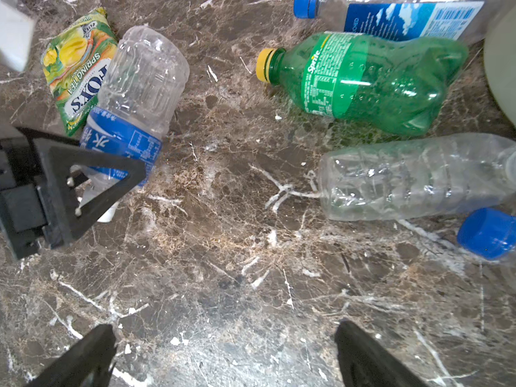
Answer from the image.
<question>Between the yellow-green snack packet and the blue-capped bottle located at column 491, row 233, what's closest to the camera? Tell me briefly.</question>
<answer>Looks like the blue-capped bottle.</answer>
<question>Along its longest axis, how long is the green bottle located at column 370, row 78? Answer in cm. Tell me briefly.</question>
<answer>Probably 15.6 cm.</answer>
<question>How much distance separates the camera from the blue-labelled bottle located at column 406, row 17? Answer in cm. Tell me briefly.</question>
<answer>It's about 18.8 cm away.</answer>
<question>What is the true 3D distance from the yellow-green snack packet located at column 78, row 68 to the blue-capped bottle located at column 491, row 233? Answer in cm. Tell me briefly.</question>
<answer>~46.9 cm</answer>
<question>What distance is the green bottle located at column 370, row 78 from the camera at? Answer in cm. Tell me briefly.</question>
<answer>Around 17.2 cm.</answer>
